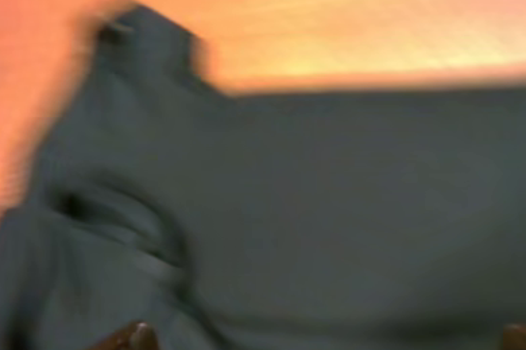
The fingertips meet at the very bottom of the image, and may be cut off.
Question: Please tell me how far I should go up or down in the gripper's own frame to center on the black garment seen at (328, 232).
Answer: 104 mm down

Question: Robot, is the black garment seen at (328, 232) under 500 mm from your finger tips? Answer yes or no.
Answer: yes

